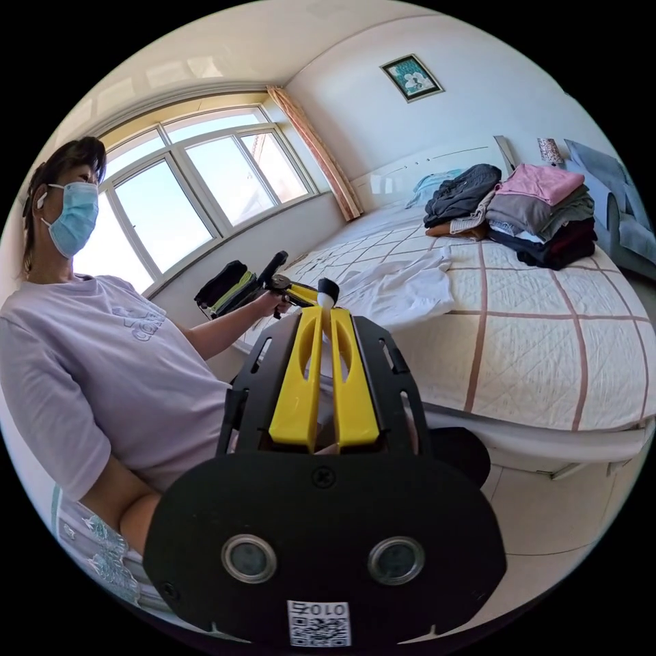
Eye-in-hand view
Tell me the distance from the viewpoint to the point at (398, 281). About 0.487 m.
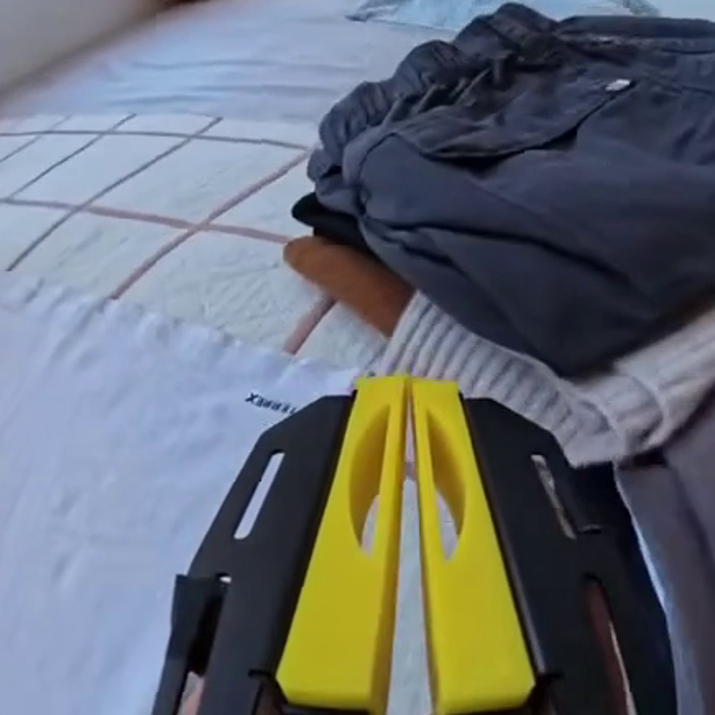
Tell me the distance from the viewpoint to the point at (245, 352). About 0.333 m.
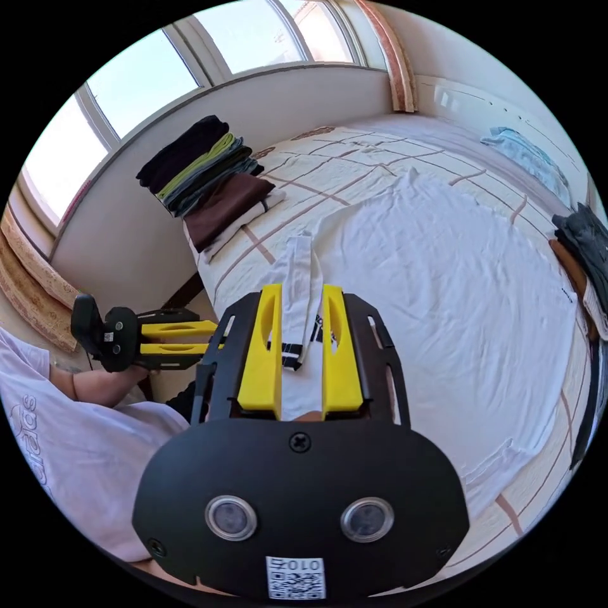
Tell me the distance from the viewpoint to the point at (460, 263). About 0.189 m.
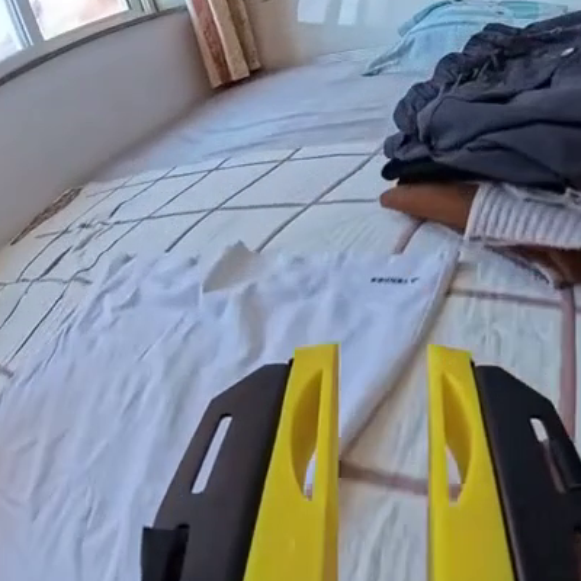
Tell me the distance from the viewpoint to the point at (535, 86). About 0.322 m.
